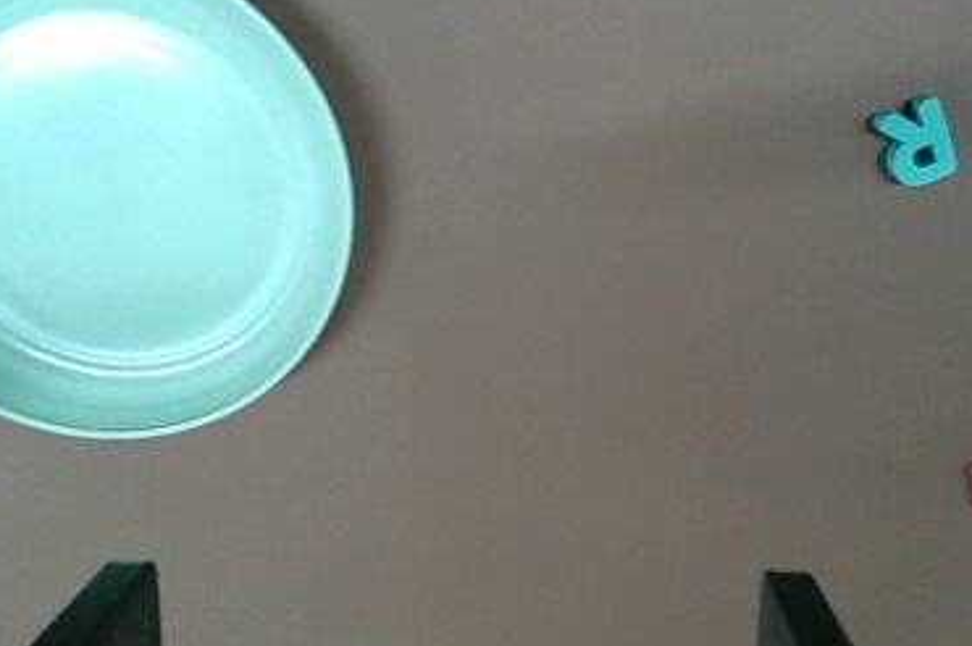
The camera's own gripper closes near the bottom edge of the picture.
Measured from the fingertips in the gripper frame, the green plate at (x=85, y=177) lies 16.4cm to the left, 6.5cm up and 24.2cm forward.
